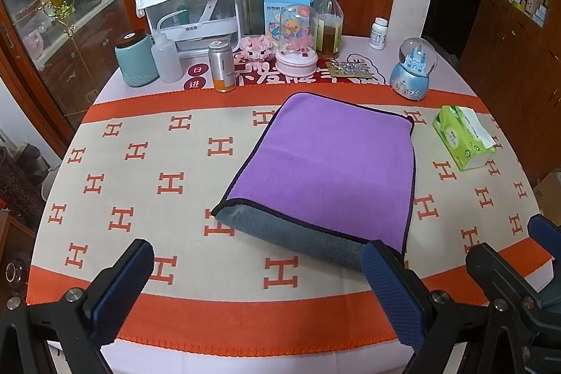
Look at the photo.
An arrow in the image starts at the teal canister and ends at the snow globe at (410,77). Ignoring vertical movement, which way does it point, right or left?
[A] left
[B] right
[B]

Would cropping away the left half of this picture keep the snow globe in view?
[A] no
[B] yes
[B]

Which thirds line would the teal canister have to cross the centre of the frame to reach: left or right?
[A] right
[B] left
[A]

